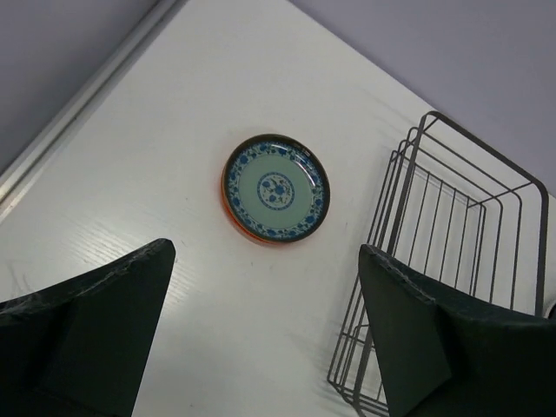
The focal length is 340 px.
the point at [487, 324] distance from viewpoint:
6.1 centimetres.
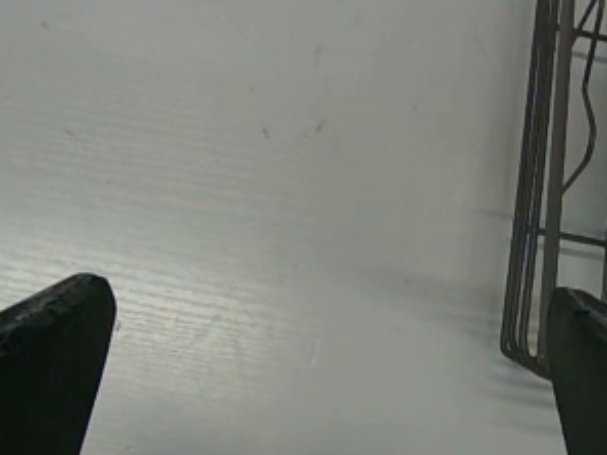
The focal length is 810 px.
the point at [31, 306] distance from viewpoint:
13.0 centimetres.
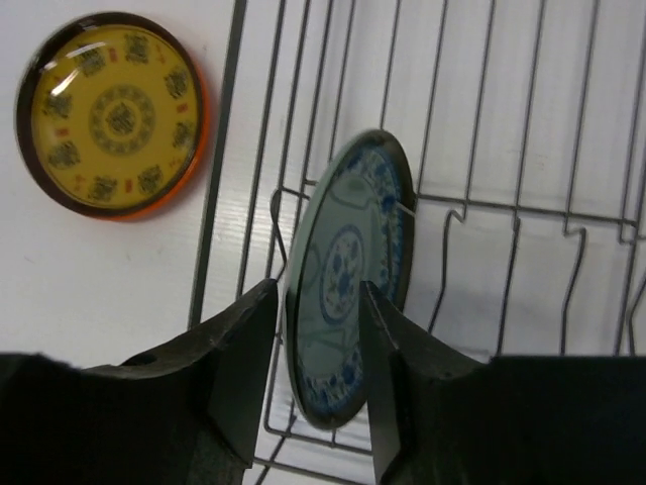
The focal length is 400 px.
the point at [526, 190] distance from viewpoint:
26.2 centimetres.
